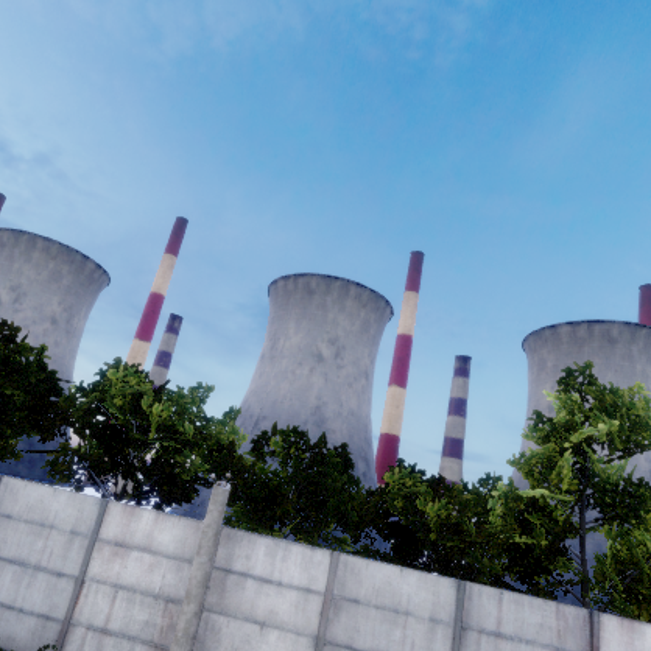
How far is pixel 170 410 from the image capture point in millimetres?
17831

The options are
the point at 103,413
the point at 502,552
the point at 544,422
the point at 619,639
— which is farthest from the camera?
the point at 103,413

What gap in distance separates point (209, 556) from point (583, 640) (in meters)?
8.33

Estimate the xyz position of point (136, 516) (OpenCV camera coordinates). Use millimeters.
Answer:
(-4730, 4824, 11967)

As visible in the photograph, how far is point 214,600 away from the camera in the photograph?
11.2 metres

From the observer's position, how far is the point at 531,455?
13455 millimetres

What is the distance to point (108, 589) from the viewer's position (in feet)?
37.3

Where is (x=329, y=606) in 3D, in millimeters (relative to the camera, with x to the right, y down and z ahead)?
(62, 6444, 11029)

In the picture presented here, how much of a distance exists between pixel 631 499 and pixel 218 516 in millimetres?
10737

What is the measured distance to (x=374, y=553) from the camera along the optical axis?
49.8 feet

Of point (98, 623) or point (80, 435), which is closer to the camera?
point (98, 623)

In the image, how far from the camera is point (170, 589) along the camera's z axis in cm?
1132

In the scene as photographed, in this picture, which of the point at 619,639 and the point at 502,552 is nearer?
the point at 619,639

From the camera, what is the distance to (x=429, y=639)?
10777 mm

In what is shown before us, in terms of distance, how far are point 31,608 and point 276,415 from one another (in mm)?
67780

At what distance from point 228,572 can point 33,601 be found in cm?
475

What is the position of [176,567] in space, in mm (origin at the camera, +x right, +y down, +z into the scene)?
(-3577, 5863, 11492)

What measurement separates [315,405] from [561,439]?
66.0 m

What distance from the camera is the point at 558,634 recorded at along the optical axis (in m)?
10.9

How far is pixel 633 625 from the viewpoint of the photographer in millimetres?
10881

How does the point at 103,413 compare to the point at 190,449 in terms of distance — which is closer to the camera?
the point at 190,449

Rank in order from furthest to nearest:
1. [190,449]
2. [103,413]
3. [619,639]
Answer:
[103,413] → [190,449] → [619,639]

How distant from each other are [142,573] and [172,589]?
0.82 meters
